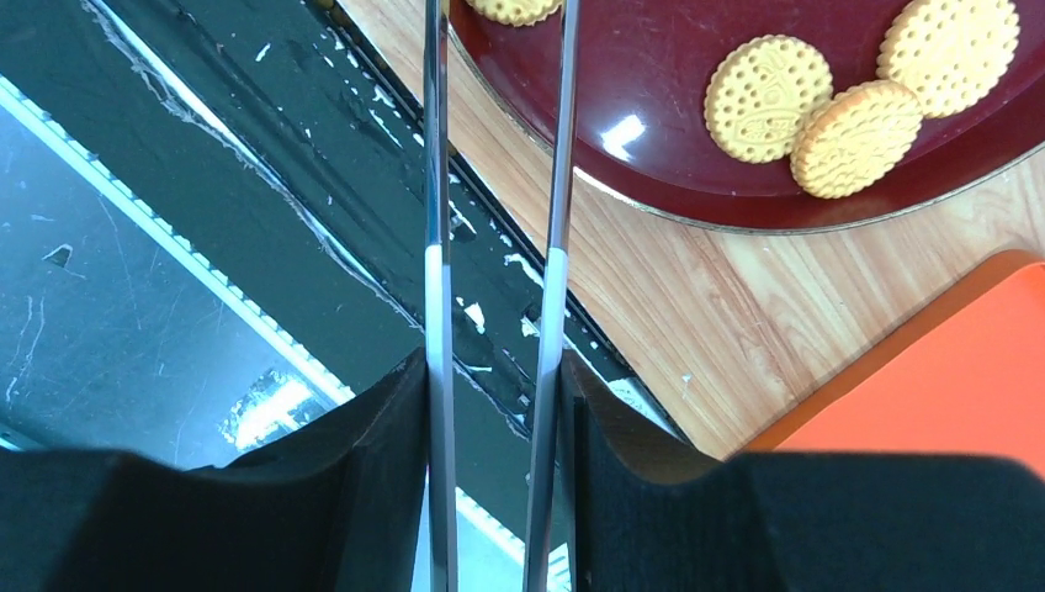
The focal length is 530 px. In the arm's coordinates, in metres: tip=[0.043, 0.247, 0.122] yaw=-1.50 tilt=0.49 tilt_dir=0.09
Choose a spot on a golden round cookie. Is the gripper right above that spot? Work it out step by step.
Golden round cookie: at (951, 37)
Going straight down, the gripper lands at: (508, 250)
Offset right in the image ≈ 0.169 m
Offset up in the image ≈ 0.090 m
Image right, in the arm's axes = (cos(yaw), sin(yaw)) = (cos(-1.50), sin(-1.50)) = (0.071, -0.997)
Image up, in the arm's axes = (-sin(yaw), cos(yaw)) = (0.997, 0.071)
Move = offset right × image right + offset up × image up = 0.169 × (0.071, -0.997) + 0.090 × (0.997, 0.071) = (0.102, -0.162) m
Goal = tip + move = (0.043, 0.247) + (0.102, -0.162) = (0.145, 0.085) m
Distance to move = √(0.102² + (-0.162)²) = 0.191 m
Lined up (within 0.02 m)? 0.191 ≥ 0.02, so no
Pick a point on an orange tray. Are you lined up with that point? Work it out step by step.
Orange tray: at (942, 394)
Going straight down, the gripper lands at: (508, 250)
Offset right in the image ≈ 0.229 m
Offset up in the image ≈ -0.077 m
Image right, in the arm's axes = (cos(yaw), sin(yaw)) = (cos(-1.50), sin(-1.50)) = (0.071, -0.997)
Image up, in the arm's axes = (-sin(yaw), cos(yaw)) = (0.997, 0.071)
Move = offset right × image right + offset up × image up = 0.229 × (0.071, -0.997) + (-0.077) × (0.997, 0.071) = (-0.061, -0.234) m
Goal = tip + move = (0.043, 0.247) + (-0.061, -0.234) = (-0.018, 0.013) m
Distance to move = √((-0.061)² + (-0.234)²) = 0.242 m
Lined up (within 0.02 m)? 0.242 ≥ 0.02, so no
